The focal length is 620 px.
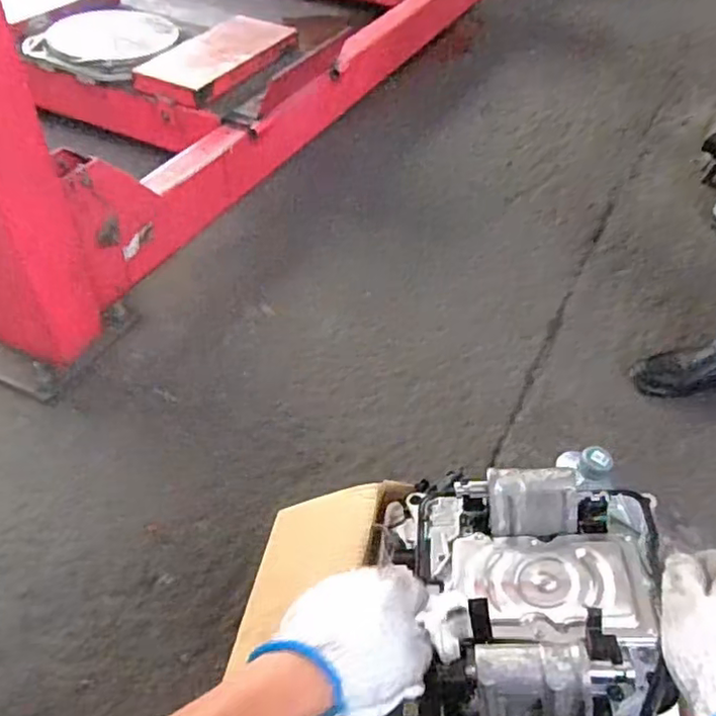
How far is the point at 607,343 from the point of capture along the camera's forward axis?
4.378ft

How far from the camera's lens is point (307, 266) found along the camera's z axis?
4.798 feet

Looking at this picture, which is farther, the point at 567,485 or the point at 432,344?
the point at 432,344

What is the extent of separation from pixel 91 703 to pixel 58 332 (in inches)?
25.58

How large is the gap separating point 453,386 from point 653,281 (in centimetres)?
64.7

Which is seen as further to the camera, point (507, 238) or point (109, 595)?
point (507, 238)

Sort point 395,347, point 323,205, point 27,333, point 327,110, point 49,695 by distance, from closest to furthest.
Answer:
point 49,695 → point 27,333 → point 395,347 → point 323,205 → point 327,110

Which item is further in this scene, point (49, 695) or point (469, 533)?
point (49, 695)

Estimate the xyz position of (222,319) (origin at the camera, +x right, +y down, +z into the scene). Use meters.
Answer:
(-0.283, -0.079, 1.300)

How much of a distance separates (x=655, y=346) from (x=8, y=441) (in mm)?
1262

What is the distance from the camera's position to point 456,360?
1279 millimetres

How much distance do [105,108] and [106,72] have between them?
26.6cm

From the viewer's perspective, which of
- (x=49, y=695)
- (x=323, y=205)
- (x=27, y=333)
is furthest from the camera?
(x=323, y=205)

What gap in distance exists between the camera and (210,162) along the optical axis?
146.0 centimetres

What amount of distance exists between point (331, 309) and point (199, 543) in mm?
634

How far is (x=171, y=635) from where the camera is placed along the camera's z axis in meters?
0.801

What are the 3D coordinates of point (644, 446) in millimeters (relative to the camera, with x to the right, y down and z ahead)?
(571, 180, 1261)

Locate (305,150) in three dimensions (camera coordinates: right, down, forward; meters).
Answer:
(-0.150, -0.581, 1.820)

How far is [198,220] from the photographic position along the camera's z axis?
1.470m

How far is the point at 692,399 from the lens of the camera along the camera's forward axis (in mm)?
1229

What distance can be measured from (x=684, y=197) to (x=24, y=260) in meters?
1.684

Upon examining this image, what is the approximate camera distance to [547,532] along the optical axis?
48.4 cm

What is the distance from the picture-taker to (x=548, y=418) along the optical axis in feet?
3.942
